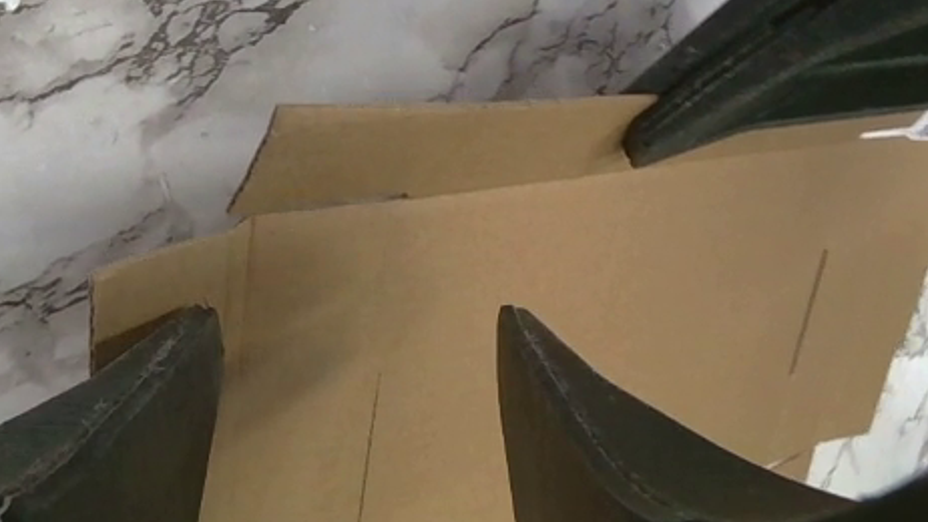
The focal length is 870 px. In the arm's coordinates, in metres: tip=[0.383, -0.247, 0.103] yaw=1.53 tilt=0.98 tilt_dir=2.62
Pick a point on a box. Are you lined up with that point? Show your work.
Box: at (724, 266)
Spot straight below the gripper: (294, 309)
Error right in the image ~ 0.128 m
Error up in the image ~ 0.001 m
Image right, in the arm's axes = (cos(yaw), sin(yaw)) = (cos(1.53), sin(1.53)) = (0.041, 0.999)
Image up, in the arm's axes = (-sin(yaw), cos(yaw)) = (-0.999, 0.041)
Move = error right * image right + error up * image up = 0.128 * (0.041, 0.999) + 0.001 * (-0.999, 0.041) = (0.004, 0.128) m
Goal = tip + move = (0.383, -0.247) + (0.004, 0.128) = (0.387, -0.119) m
Length of the move = sqrt(0.004**2 + 0.128**2) = 0.128 m
Lined up (within 0.02 m)? 0.128 >= 0.02, so no
